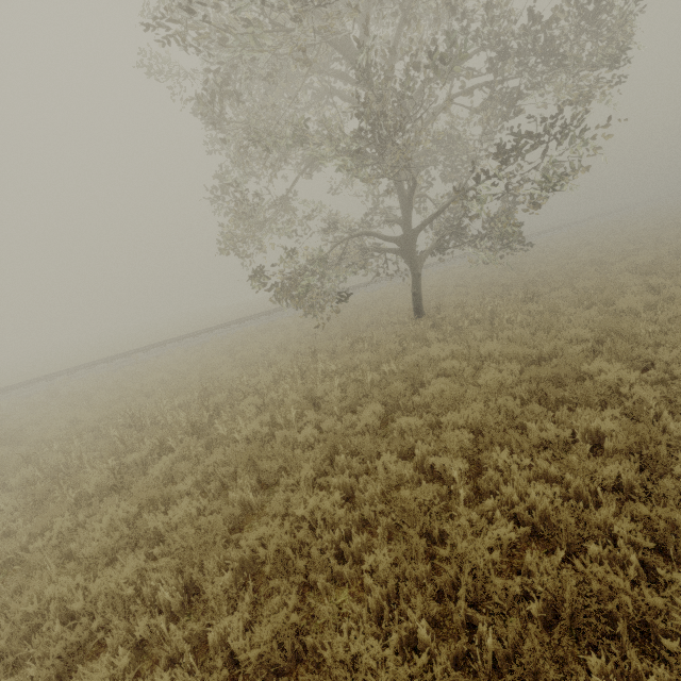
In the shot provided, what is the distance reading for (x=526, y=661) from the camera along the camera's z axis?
105 inches

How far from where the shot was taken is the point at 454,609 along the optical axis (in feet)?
11.5

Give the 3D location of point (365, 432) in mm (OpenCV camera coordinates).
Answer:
(498, 1833, 6781)

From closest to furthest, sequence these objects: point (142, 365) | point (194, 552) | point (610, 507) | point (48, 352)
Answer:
point (610, 507) < point (194, 552) < point (142, 365) < point (48, 352)

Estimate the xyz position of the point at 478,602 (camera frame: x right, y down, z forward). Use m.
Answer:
(1.42, 2.70, 3.51)

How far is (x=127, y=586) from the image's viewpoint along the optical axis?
166 inches

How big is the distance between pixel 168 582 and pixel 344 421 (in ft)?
13.0

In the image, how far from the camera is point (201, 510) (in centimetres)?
559

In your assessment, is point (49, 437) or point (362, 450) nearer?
point (362, 450)

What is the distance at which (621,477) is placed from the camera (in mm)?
4430

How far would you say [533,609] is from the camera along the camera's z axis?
3.11 meters

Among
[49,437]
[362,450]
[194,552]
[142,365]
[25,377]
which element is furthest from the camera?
[25,377]

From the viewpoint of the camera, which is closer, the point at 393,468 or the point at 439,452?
the point at 439,452

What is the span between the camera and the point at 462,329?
1268 centimetres

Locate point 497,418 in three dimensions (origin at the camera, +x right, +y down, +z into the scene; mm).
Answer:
(2713, 1352, 5887)

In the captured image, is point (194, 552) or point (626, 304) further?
point (626, 304)

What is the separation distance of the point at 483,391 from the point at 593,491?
9.59 ft

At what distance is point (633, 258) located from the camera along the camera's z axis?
14.9 meters

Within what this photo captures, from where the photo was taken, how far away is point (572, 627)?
122 inches

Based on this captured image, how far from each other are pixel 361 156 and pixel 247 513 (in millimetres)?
9432

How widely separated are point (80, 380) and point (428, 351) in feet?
64.4

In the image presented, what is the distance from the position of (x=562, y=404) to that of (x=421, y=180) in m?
6.19

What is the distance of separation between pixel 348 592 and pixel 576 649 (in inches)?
87.0
